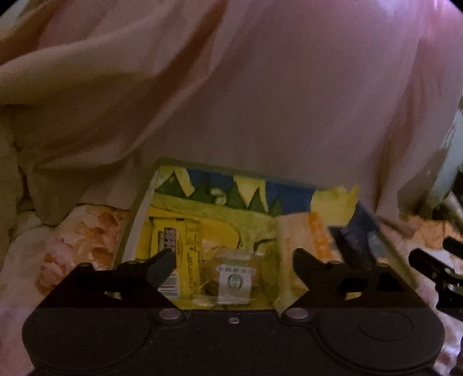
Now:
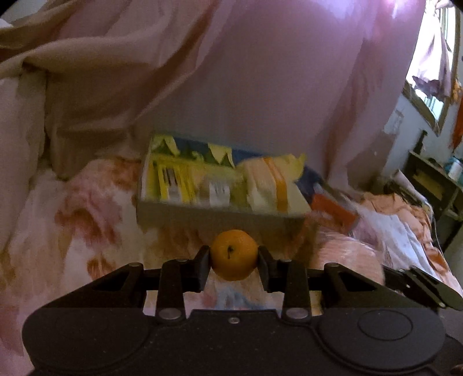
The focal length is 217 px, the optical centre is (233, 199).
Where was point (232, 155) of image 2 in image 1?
[265, 191]
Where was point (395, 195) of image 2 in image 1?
[446, 223]
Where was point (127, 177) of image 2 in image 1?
[112, 242]
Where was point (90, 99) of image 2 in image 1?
[68, 127]
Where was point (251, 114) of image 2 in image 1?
[292, 132]
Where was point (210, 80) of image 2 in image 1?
[236, 87]
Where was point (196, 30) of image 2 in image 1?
[210, 20]
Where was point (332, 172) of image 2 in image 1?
[383, 199]
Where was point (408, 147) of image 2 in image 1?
[457, 163]
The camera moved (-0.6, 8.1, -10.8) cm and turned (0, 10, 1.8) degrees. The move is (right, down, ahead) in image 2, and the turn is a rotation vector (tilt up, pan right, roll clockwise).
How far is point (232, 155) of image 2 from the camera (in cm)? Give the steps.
Match in image 1: (265, 191)
Lens distortion: small
With the camera's turn undone = (265, 191) rotated by (0, -10, -1.8) degrees = (227, 191)
Disparity in y = 191 - 155 = 36 px
Pixels from centre = 191 - 199 = -8 px
Depth = (focal length · move down - pixels from centre · move ahead) / disparity = (217 · 8.1 - (-8) · (-10.8)) / 36 = (1757.7 - 86.4) / 36 = 1671.3 / 36 = 46.4 cm
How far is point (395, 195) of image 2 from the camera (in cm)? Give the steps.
Match in image 1: (446, 223)
Lens distortion: too large to triangulate
Depth by eye ≈ 69.7 cm
